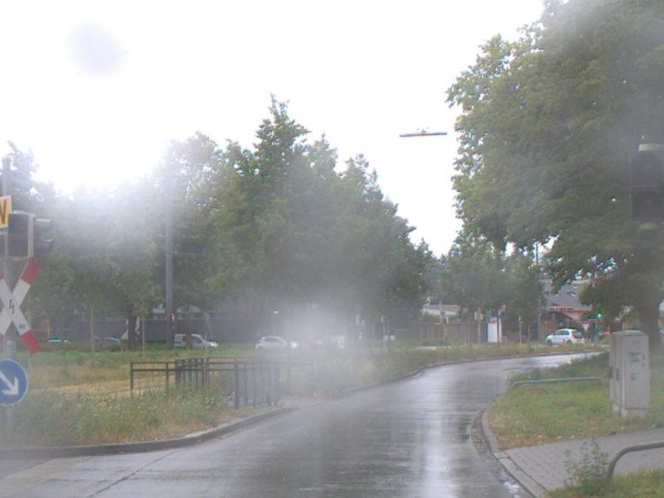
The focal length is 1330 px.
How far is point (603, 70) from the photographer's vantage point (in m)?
37.7

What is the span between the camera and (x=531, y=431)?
796 inches

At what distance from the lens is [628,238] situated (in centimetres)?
3774

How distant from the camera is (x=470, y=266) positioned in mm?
75589

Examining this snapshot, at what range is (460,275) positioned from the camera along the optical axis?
75.9 m

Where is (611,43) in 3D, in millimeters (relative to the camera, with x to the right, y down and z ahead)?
(7760, -5409, 37632)

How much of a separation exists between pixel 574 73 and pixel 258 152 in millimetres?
10406

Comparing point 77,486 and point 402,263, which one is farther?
point 402,263

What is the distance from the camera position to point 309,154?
3696 cm

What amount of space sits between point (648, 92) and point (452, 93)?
24.5 m

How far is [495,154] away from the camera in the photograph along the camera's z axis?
57.8m

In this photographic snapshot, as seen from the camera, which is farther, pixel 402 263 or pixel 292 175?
pixel 402 263

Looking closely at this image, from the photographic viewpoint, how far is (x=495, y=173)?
5850cm

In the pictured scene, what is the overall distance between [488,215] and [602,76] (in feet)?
56.2

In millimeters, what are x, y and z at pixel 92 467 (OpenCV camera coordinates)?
(-3263, 2828, 17905)

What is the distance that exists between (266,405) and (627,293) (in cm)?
1830

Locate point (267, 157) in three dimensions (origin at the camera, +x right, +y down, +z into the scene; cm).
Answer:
(-180, -239, 3703)

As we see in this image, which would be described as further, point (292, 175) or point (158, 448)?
point (292, 175)

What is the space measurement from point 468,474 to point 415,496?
226cm

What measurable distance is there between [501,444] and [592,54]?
78.0ft

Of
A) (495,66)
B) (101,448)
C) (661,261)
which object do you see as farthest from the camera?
(495,66)

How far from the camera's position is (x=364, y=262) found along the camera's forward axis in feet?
144

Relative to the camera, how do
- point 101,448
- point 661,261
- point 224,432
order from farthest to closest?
point 661,261
point 224,432
point 101,448
